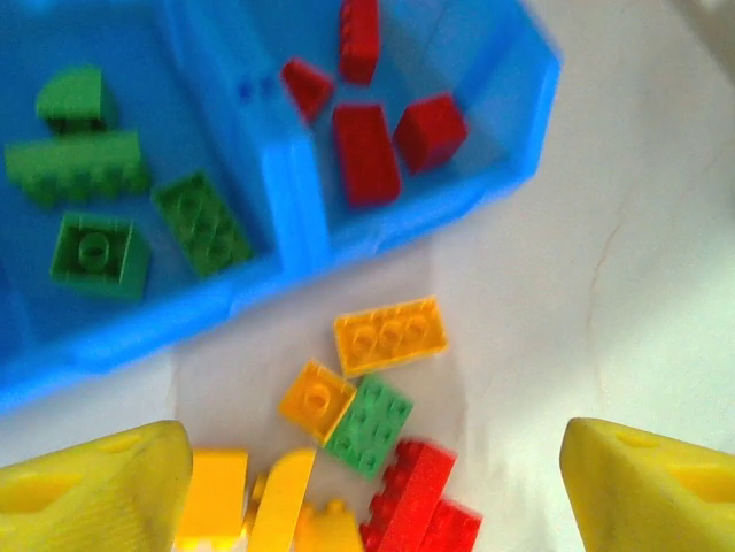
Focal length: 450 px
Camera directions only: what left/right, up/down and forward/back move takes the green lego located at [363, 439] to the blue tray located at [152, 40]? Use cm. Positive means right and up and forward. -14.1, 24.3, 5.5
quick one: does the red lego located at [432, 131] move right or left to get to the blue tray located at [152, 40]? left
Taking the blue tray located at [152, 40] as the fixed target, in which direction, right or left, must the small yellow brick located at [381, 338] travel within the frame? left
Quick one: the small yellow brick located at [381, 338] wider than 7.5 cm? no
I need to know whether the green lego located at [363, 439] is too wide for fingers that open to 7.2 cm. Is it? no
